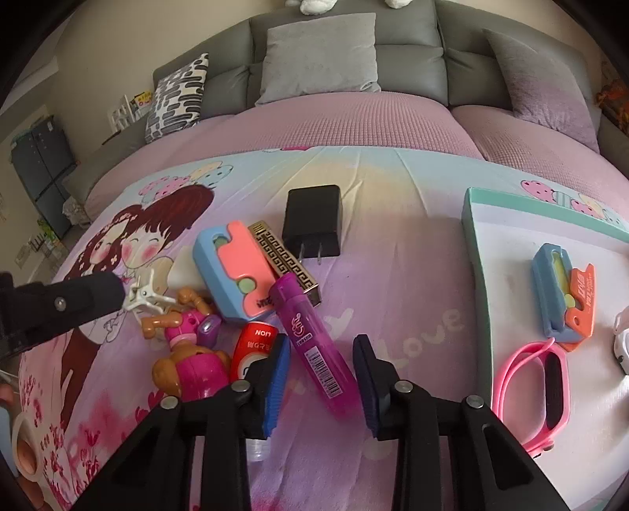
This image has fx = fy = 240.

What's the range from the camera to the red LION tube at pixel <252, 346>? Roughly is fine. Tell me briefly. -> 12 cm or so.
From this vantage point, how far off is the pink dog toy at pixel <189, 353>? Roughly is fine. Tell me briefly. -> Approximately 11 cm.
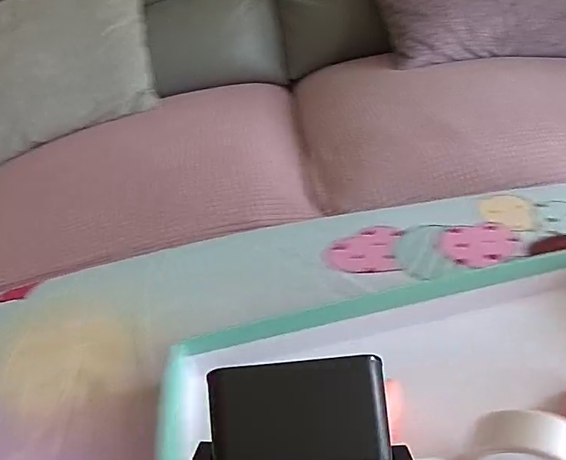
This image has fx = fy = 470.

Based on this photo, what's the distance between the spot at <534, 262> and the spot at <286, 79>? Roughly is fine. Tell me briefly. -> Just about 76 cm.
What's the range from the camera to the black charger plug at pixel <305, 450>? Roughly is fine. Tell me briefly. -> 9 cm.
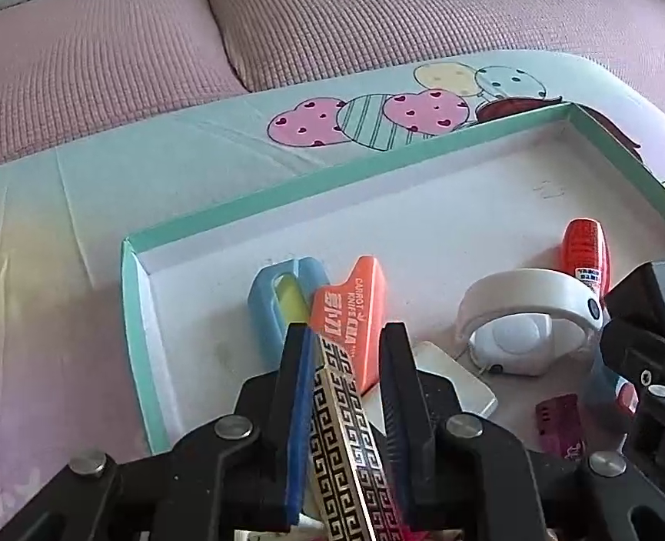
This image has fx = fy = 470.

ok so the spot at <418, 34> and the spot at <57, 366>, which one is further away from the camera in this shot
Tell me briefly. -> The spot at <418, 34> is the more distant one.
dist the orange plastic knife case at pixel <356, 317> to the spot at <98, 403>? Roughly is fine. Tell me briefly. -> The distance is about 13 cm.
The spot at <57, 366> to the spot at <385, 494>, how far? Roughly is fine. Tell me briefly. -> Around 17 cm.
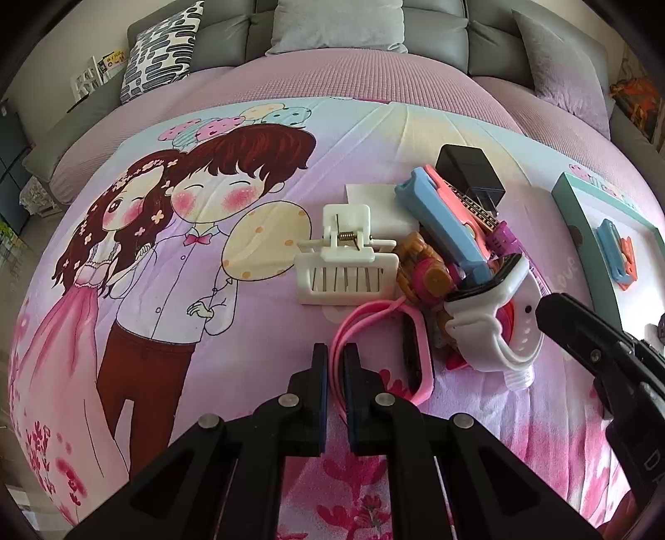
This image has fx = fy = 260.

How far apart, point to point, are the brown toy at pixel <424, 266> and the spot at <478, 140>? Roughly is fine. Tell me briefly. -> Around 22 cm.
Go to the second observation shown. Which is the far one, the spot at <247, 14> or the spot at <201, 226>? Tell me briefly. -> The spot at <247, 14> is farther.
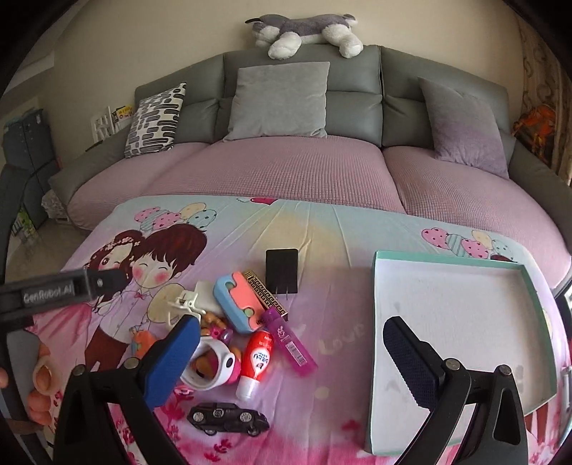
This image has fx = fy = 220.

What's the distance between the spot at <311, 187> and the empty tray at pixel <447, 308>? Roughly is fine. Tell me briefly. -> 36 cm or so.
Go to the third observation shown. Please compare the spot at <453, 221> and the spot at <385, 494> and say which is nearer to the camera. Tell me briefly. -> The spot at <385, 494>, by the look of it.
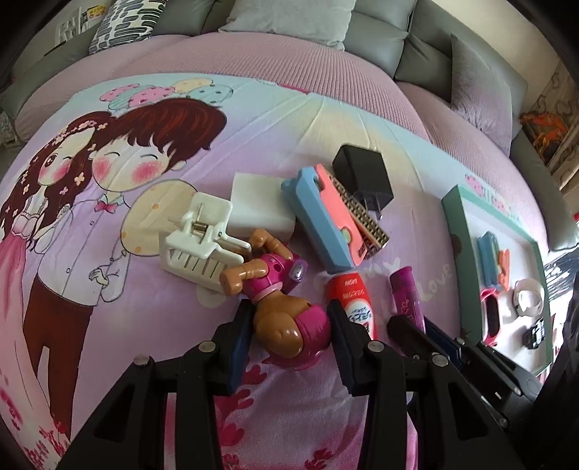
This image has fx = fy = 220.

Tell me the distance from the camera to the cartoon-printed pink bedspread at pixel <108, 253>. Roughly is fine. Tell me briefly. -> Looks like 12 cm.
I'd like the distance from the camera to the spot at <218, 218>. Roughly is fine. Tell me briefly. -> Its depth is about 10 cm.
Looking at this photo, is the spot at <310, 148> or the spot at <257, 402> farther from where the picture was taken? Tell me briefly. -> The spot at <310, 148> is further.
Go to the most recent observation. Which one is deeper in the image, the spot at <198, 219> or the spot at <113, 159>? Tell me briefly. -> The spot at <113, 159> is more distant.
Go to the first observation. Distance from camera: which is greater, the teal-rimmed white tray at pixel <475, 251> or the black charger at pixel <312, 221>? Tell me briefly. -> It would be the black charger.
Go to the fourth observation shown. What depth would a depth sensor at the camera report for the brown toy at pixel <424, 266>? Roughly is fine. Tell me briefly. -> Its depth is about 12 cm.
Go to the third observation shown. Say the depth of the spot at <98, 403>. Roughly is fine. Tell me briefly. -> Roughly 20 cm.
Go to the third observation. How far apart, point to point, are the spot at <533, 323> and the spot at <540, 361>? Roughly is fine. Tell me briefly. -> About 2 cm apart.
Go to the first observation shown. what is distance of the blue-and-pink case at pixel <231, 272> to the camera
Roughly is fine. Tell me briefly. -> I'd estimate 14 cm.
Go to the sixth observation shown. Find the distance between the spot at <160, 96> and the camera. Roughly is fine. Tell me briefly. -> 20 cm or so.
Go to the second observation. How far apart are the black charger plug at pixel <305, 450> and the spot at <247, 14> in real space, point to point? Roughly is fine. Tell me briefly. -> About 94 cm apart.
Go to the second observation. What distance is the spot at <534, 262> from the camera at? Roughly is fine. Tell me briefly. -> 26 cm, roughly.
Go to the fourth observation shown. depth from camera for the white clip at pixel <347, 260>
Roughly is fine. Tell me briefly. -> About 12 cm from the camera.
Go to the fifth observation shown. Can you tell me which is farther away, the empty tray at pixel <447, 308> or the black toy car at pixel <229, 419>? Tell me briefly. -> The empty tray.
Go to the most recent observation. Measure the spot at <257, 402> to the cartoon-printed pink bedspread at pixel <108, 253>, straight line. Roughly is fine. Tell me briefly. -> Straight line: 14 cm.
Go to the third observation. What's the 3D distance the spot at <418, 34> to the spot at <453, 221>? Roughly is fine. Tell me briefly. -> They're about 27 cm apart.
